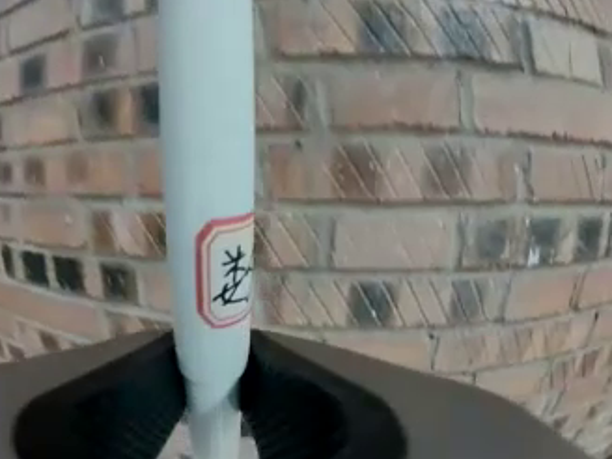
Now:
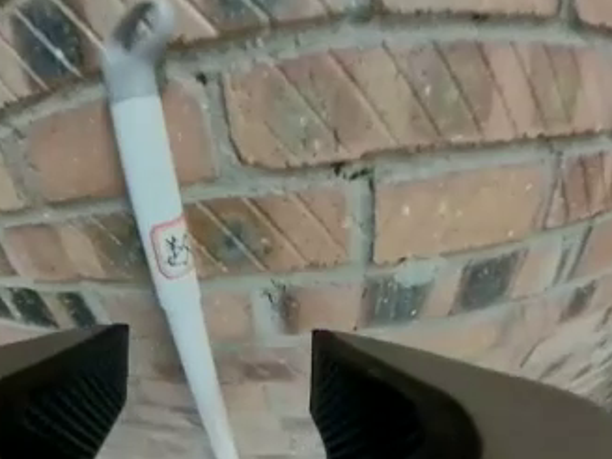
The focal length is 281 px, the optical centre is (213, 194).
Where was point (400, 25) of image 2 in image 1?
[507, 323]
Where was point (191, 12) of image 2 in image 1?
[442, 312]
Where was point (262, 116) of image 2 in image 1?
[448, 352]
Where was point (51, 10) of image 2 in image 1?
[381, 290]
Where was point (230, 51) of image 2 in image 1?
[449, 329]
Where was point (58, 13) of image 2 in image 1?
[384, 294]
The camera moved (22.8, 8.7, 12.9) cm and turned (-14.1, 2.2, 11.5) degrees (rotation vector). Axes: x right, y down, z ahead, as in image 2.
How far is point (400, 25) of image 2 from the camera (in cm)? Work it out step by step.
Same point in image 1: (507, 323)
Lens distortion: too large to triangulate
Estimated depth ≈ 9.2 cm
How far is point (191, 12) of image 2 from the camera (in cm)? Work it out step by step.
Same point in image 1: (442, 312)
Lens distortion: too large to triangulate
Estimated depth ≈ 10.5 cm
